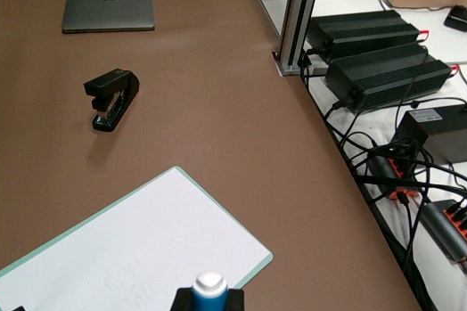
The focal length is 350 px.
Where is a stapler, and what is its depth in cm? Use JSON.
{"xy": [112, 90], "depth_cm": 59.2}
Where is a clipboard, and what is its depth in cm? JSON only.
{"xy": [106, 278], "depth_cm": 44.4}
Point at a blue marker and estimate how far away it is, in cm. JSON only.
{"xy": [209, 287], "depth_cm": 14.3}
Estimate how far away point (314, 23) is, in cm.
82.6
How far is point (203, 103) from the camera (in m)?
0.680
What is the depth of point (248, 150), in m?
0.611
